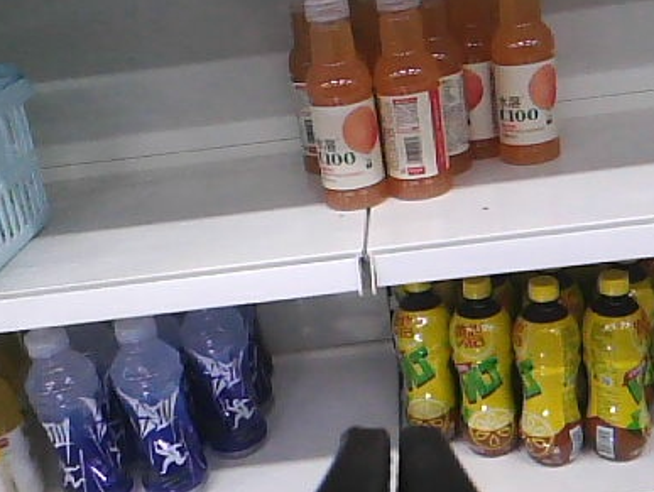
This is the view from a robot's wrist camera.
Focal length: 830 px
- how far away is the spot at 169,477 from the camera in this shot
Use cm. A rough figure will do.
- ~91 cm
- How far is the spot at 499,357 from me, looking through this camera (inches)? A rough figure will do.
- ~34 in
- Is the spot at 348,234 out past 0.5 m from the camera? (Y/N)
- Y
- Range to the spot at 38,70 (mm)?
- ~1046 mm
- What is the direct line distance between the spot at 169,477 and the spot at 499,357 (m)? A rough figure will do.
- ~0.37 m
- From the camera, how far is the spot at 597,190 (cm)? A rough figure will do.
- ~77 cm
